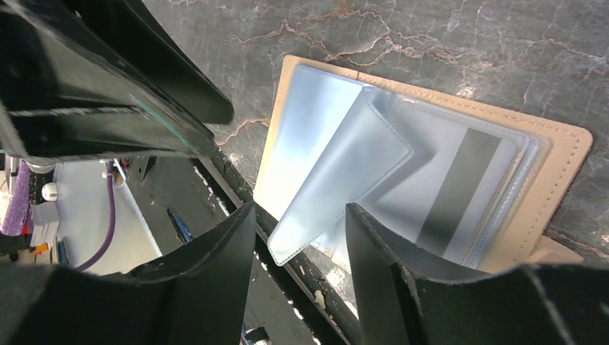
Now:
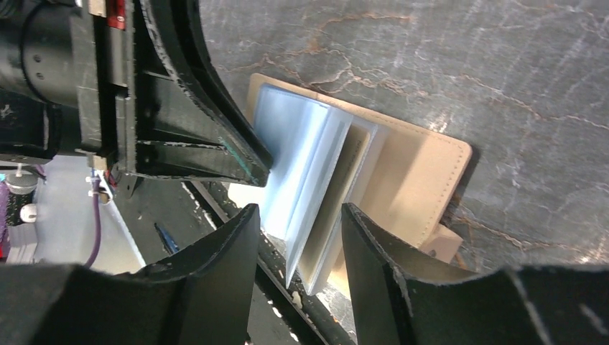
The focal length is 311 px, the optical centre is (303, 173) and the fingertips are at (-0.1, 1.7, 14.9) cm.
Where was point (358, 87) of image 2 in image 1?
[399, 58]
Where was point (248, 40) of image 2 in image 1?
[265, 4]
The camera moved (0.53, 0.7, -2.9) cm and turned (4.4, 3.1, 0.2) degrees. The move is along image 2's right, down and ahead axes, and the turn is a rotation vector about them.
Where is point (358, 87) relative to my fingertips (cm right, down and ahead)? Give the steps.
Same point in image 1: (399, 58)
Lens distortion: small
With the camera's turn undone = (399, 58) rotated by (-4.4, -3.1, -0.2) degrees = (378, 86)
Shift in x = 378 - 358 = 20 px
Pixels from centre = 378 - 303 = 75 px
Depth = (focal length * move right - pixels from centre * move ahead) / shift = (311 * 0.53 - 75 * (-2.9)) / 20 = (164.83 - (-217.5)) / 20 = 382.33 / 20 = 19.1 cm
Right of the camera = (x - centre x) * depth / focal length = (358 - 303) * 19.1 / 311 = 3.4 cm
Down from the camera = (y - centre y) * depth / focal length = (87 - 173) * 19.1 / 311 = -5.3 cm
Offset = (right, down, depth) - fingertips = (3.4, -5.3, 19.1) - (-0.1, 1.7, 14.9) = (3.5, -7.0, 4.2) cm
Would the fingertips close on that exact spot? no
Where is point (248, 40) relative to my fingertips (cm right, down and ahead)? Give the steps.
Same point in image 1: (265, 4)
Lens distortion: small
With the camera's turn undone = (265, 4) rotated by (-4.4, -3.1, -0.2) degrees = (249, 33)
Shift in y = 33 - 40 = -7 px, too small to triangulate
Depth ~ 25.3 cm
Right of the camera = (x - centre x) * depth / focal length = (248 - 303) * 25.3 / 311 = -4.5 cm
Down from the camera = (y - centre y) * depth / focal length = (40 - 173) * 25.3 / 311 = -10.8 cm
Offset = (right, down, depth) - fingertips = (-4.5, -10.8, 25.3) - (-0.1, 1.7, 14.9) = (-4.4, -12.5, 10.4) cm
Would the fingertips close on that exact spot? no
